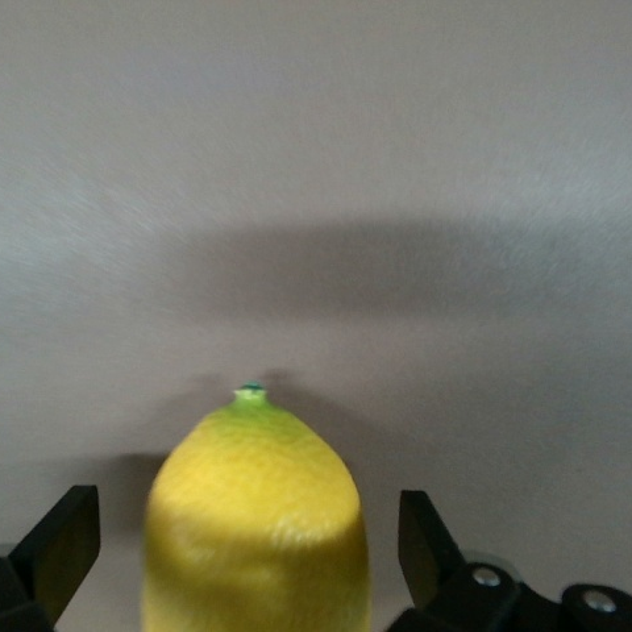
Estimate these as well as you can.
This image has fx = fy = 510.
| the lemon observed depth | 12 centimeters |
